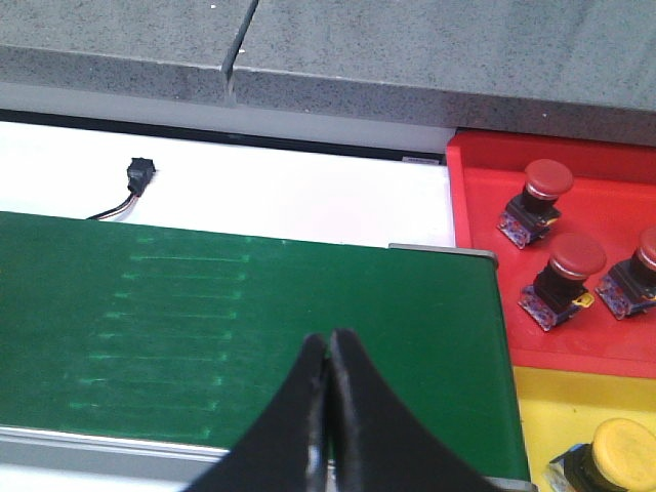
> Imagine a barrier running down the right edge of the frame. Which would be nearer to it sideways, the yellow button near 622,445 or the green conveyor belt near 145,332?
the yellow button
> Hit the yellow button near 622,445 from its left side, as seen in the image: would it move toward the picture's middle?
no
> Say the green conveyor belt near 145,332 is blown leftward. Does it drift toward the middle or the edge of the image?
the edge
